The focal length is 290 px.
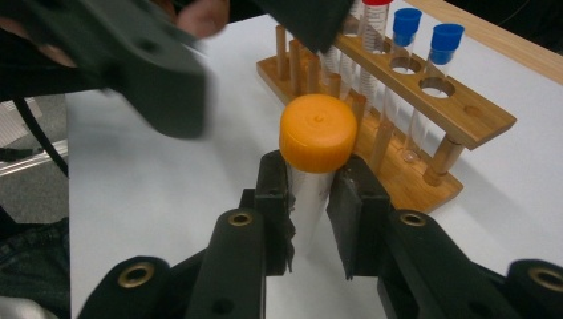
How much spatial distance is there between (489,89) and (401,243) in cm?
34.1

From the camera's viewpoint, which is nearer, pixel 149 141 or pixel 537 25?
pixel 149 141

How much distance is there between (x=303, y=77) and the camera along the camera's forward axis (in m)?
0.312

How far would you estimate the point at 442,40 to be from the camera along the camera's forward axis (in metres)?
0.166

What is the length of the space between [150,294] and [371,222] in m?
0.052

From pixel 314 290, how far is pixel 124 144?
22.8 centimetres

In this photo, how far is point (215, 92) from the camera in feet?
1.096

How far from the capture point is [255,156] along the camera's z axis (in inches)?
10.67

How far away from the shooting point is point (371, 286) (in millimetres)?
194

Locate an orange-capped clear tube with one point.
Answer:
(312, 165)

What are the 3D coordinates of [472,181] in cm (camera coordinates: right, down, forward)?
(16.2, 1.9, 24.3)

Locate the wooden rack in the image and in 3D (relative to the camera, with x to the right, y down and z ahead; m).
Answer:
(426,110), at (0.093, -0.031, 0.184)

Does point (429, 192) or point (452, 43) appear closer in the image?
point (452, 43)

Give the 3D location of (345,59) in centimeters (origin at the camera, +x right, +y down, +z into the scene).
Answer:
(5.8, -9.0, 26.0)

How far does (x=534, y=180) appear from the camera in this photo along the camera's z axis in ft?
0.789

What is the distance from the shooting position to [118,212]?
0.240 metres

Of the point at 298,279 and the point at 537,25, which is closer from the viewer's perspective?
the point at 298,279

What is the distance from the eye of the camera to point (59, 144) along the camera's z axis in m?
1.224
